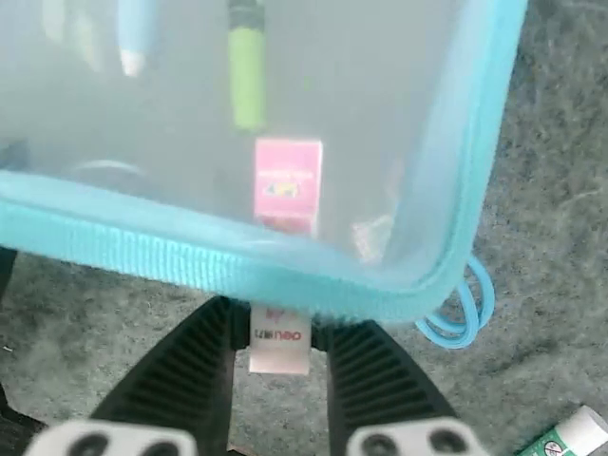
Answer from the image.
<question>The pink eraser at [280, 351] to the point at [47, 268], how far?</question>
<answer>Estimated: 16.0 cm.</answer>
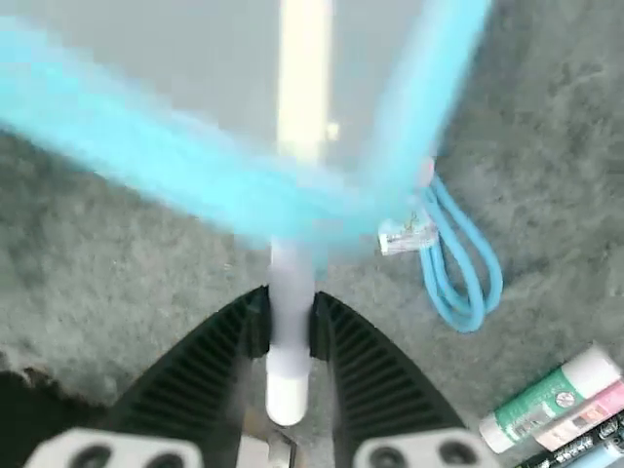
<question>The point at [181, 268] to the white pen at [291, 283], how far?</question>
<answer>Estimated: 12.3 cm.</answer>
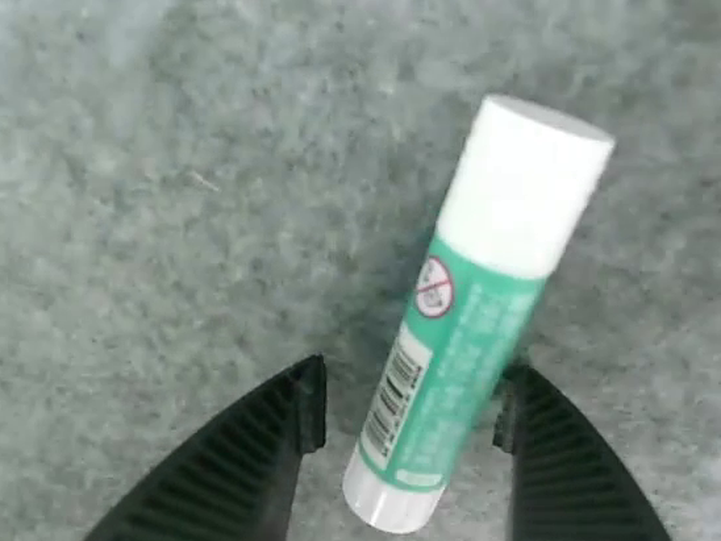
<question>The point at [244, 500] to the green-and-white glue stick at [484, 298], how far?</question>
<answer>Estimated: 4.8 cm.</answer>
